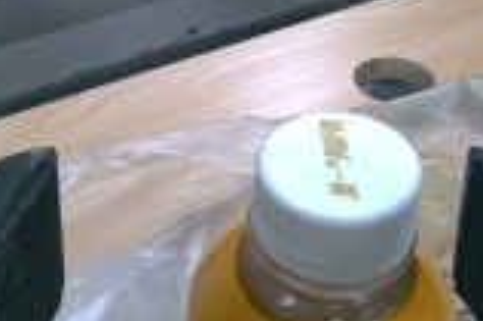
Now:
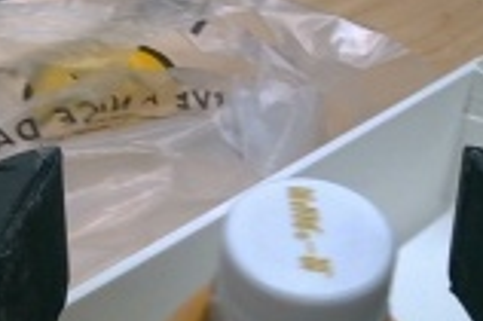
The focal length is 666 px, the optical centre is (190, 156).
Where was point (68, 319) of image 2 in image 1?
out of view
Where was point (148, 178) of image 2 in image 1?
out of view
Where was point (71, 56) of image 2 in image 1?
hidden
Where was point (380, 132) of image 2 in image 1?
out of view
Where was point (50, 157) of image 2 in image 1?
on the gripper
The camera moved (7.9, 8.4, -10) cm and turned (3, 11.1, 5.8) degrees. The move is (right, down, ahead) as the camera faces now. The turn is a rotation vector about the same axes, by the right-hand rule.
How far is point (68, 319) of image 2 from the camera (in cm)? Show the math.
Same point in image 1: out of view, so can't triangulate
Depth by eye ≈ 21.1 cm
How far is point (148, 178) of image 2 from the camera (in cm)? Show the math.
Same point in image 1: out of view, so can't triangulate
Depth by eye ≈ 23.2 cm
